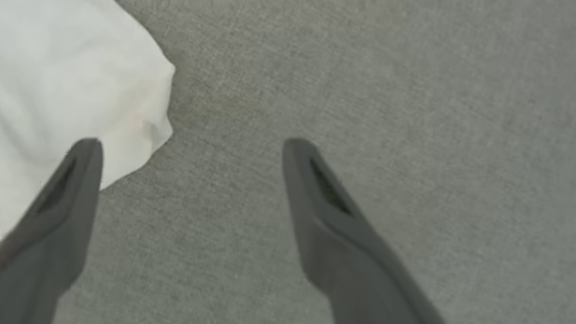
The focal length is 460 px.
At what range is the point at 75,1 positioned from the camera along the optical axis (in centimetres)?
14.8

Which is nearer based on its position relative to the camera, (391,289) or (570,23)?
(391,289)

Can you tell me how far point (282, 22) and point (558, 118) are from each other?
15.5cm

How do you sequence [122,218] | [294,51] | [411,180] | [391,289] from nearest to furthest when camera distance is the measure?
[391,289]
[122,218]
[294,51]
[411,180]

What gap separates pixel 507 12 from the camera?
0.779 ft

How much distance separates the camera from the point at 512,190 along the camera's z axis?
243mm

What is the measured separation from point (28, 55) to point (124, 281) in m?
0.092

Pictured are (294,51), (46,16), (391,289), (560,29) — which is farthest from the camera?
(560,29)

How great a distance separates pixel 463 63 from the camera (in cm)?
22.7

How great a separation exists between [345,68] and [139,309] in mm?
130

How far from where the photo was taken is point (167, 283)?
17.7cm

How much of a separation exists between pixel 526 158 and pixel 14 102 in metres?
0.232

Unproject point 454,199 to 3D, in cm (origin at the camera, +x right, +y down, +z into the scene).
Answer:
(7.4, 1.6, 22.9)

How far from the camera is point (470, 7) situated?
0.227m

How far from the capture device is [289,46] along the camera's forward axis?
0.189 m

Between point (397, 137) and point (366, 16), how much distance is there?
55mm

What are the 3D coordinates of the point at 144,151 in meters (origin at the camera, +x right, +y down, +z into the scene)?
(-0.053, -0.004, 0.162)

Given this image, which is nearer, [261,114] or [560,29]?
[261,114]

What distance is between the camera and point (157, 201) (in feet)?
0.561

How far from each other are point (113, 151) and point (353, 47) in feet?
0.363

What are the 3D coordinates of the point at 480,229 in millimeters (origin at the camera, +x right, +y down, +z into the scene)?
(88, 30, 237)

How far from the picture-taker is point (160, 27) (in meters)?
0.166

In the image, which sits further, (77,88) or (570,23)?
(570,23)
